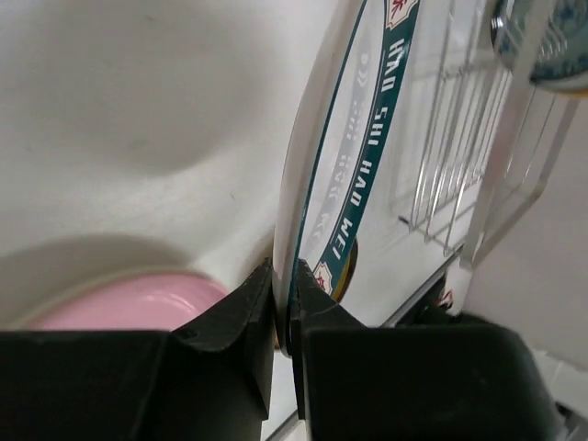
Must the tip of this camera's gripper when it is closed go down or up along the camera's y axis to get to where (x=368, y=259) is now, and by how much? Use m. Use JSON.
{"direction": "down", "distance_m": 0.029}

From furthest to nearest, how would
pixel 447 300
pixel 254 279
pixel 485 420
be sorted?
1. pixel 447 300
2. pixel 254 279
3. pixel 485 420

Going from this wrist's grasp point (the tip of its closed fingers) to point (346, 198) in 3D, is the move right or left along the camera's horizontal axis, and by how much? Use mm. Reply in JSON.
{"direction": "right", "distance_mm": 37}

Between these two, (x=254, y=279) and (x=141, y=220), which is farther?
(x=141, y=220)

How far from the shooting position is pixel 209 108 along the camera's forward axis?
0.228 m

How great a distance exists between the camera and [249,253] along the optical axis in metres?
0.308

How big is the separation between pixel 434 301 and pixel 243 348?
78.4 cm

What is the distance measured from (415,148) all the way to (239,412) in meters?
0.442

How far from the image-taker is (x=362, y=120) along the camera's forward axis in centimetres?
20.4

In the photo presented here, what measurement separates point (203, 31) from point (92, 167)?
0.327 feet

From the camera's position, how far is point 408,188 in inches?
19.06

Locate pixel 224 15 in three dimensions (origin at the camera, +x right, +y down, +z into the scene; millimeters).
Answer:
(-43, -125, 212)

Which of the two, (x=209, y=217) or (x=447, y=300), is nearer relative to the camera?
(x=209, y=217)

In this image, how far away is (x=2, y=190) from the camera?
6.61 inches

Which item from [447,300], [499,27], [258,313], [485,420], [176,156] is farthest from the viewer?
[447,300]

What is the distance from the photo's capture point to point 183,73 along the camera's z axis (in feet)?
0.680

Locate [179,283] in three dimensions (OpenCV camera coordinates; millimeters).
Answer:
(-80, 39, 245)

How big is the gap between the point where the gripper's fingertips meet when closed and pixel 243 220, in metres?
0.145

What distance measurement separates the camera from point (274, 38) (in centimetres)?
24.2

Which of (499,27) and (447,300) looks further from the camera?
(447,300)

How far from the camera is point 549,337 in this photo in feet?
2.867

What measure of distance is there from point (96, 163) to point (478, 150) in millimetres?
611

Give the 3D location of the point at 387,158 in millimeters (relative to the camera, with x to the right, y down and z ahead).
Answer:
(104, -77, 414)

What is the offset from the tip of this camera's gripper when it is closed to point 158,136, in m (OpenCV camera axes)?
(-0.076, -0.069, 0.062)

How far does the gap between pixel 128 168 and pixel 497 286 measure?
0.963 meters

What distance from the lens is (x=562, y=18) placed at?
42.0 centimetres

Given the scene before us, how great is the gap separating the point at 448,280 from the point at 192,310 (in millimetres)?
682
